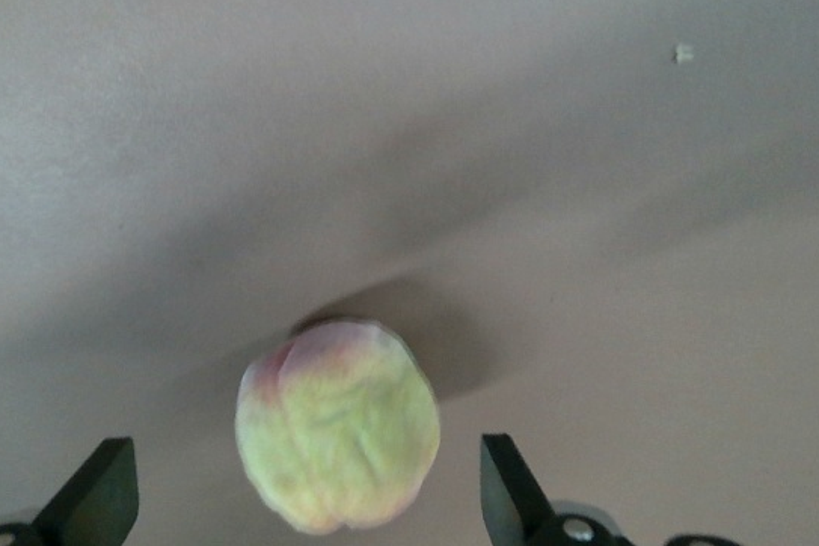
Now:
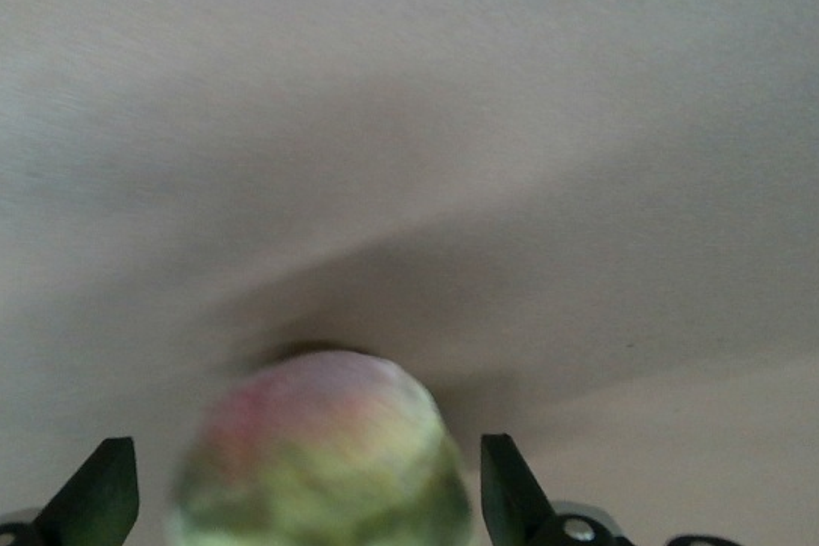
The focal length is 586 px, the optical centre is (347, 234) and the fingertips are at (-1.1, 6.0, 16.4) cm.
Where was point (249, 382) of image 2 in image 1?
[277, 347]
